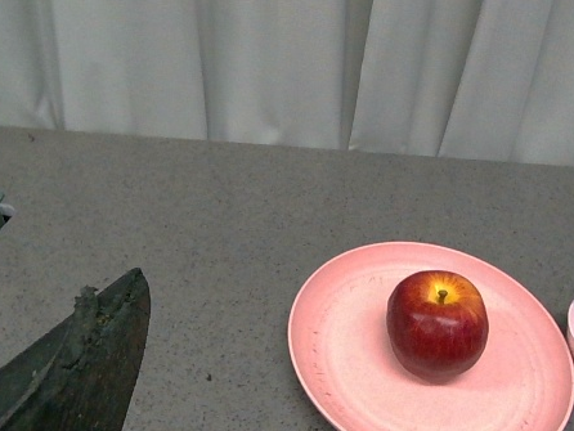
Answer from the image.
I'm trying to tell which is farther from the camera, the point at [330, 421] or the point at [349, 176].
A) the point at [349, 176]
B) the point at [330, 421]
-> A)
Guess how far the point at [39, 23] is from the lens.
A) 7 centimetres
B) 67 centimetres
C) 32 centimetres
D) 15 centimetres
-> B)
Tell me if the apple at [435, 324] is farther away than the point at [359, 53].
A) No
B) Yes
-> A)
